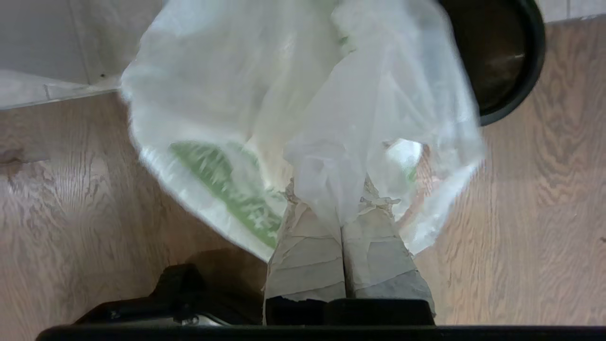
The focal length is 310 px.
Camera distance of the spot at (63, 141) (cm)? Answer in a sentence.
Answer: The camera sees the spot at (63, 141) at a depth of 72.1 centimetres.
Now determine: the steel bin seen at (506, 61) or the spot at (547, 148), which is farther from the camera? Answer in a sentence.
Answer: Of the steel bin seen at (506, 61) and the spot at (547, 148), the more distant from the viewpoint is the spot at (547, 148).
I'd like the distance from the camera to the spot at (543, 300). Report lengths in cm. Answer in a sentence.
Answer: From where the picture was taken, the spot at (543, 300) is about 80.1 centimetres away.
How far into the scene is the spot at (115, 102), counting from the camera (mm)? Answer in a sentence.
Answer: The z-distance from the camera to the spot at (115, 102) is 709 millimetres.
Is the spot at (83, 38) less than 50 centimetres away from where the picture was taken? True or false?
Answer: False
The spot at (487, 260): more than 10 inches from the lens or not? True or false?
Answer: True
